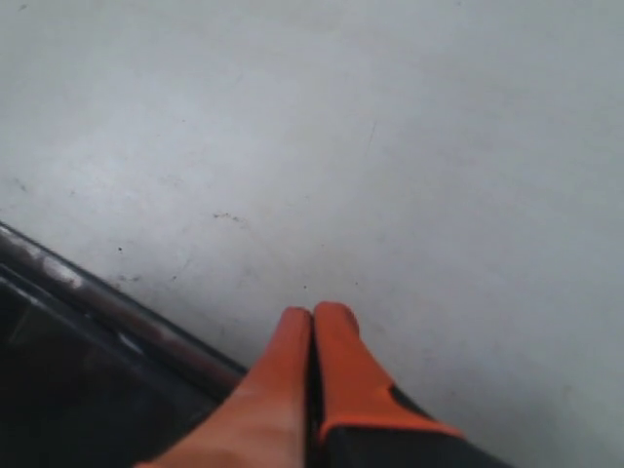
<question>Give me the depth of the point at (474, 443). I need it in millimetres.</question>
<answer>179 mm</answer>
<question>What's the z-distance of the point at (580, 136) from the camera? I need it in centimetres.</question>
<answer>19.9 cm</answer>
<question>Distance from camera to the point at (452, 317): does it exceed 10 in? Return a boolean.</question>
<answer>False</answer>
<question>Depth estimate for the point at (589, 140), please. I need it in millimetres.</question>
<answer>198 mm</answer>
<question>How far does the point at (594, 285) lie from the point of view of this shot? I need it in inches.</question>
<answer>7.2 in</answer>
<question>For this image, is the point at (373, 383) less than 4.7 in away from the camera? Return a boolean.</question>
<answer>True</answer>
